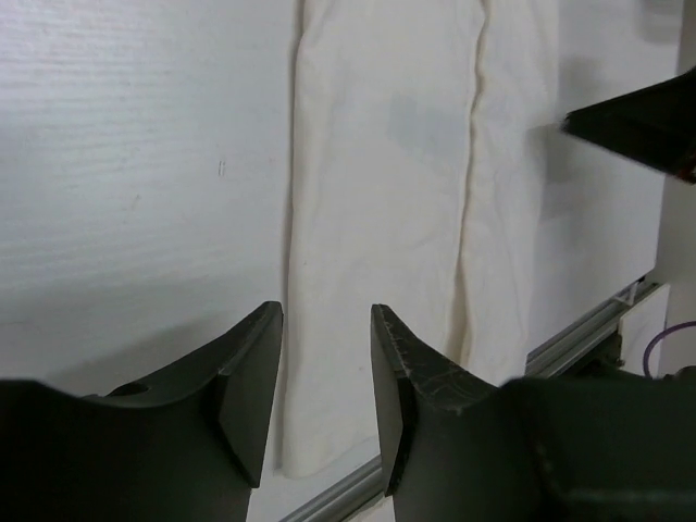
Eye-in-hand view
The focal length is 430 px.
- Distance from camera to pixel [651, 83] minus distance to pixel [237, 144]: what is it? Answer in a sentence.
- The depth gap between pixel [237, 144] and the farther pixel [651, 83] is 31.1 centimeters.
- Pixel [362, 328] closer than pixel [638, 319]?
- Yep
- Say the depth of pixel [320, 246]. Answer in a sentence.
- Pixel [320, 246] sits 23.0 centimeters from the camera.
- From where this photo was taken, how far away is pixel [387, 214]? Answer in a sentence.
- Pixel [387, 214] lies at roughly 25.9 centimeters from the camera.
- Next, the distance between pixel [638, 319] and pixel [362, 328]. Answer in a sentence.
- In the real scene, pixel [638, 319] and pixel [362, 328] are separated by 54.5 centimeters, point to point.
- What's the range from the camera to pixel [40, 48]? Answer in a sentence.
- Along the camera's viewing axis, pixel [40, 48] is 14.3 centimeters out.
